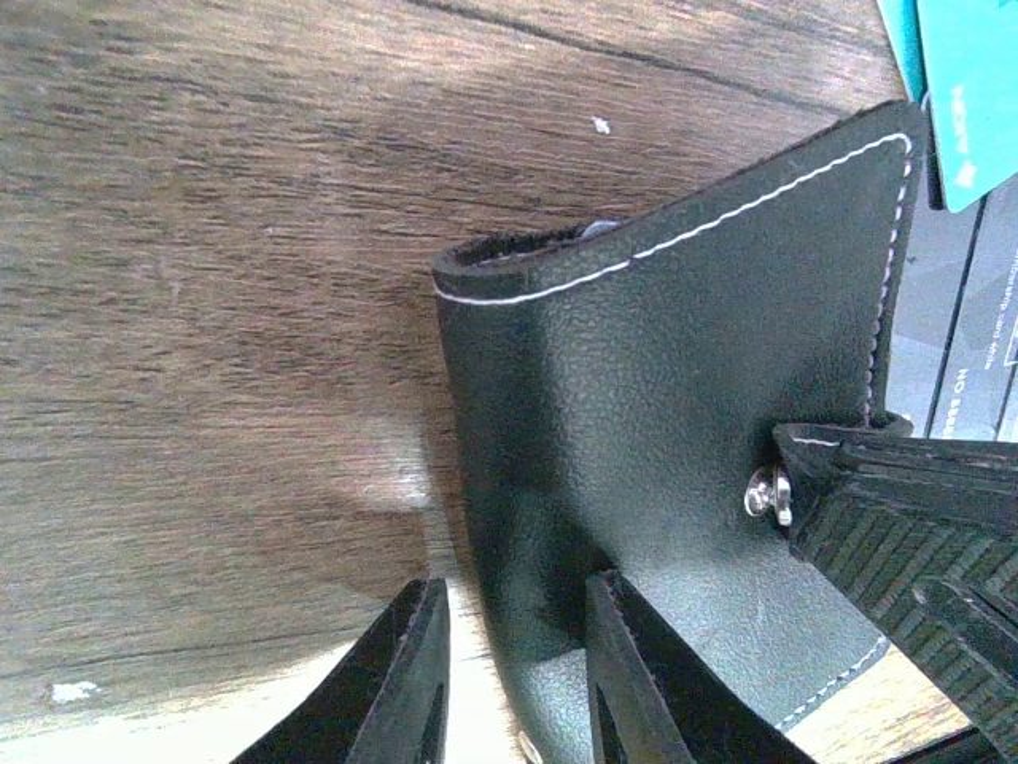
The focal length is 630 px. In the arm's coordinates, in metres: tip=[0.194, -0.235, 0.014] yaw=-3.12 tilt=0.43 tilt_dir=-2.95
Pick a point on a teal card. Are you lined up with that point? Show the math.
Teal card: at (971, 35)
Going straight down, the gripper lands at: (519, 614)
Error right in the picture ≈ 0.085 m
Error up in the picture ≈ 0.083 m
Picture right, in the arm's axes = (cos(yaw), sin(yaw)) = (cos(-3.12), sin(-3.12)) = (-1.000, -0.022)
Picture up, in the arm's axes = (-sin(yaw), cos(yaw)) = (0.022, -1.000)
Move = error right * picture right + error up * picture up = 0.085 * (-1.000, -0.022) + 0.083 * (0.022, -1.000) = (-0.083, -0.085) m
Target = tip + move = (0.194, -0.235) + (-0.083, -0.085) = (0.111, -0.320) m
Distance to move = sqrt((-0.083)^2 + (-0.085)^2) = 0.119 m
Lined up (within 0.02 m)? 0.119 >= 0.02, so no
